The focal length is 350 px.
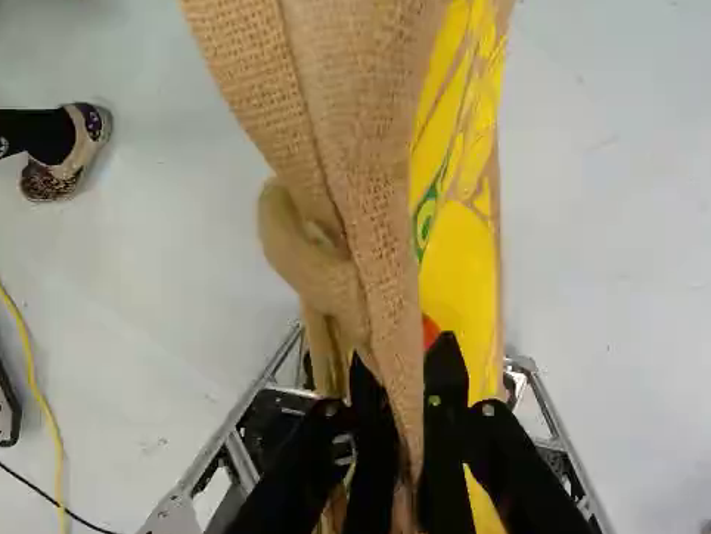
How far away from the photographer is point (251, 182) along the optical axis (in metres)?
0.820

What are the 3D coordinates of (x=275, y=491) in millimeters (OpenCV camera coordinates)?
(-22, 63, 103)

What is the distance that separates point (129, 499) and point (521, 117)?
1621 millimetres

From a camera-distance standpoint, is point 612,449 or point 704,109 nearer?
point 704,109

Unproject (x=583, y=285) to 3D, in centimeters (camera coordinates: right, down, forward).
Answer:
(52.0, 4.3, 74.3)

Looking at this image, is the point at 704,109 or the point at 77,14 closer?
the point at 704,109

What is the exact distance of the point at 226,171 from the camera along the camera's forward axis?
32.43 inches

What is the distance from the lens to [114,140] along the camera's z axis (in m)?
0.851

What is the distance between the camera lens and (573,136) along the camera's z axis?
646 millimetres

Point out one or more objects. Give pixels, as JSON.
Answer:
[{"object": "bag", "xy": [462, 263]}, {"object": "cord", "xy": [24, 337]}]

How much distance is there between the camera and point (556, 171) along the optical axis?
2.216 ft

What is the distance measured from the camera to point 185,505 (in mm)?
411

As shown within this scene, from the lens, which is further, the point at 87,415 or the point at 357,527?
the point at 87,415

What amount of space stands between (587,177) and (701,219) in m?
0.264

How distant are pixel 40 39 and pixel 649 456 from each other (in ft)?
5.786

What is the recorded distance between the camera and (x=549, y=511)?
0.286ft

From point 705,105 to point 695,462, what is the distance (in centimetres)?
92.7

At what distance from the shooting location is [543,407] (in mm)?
655
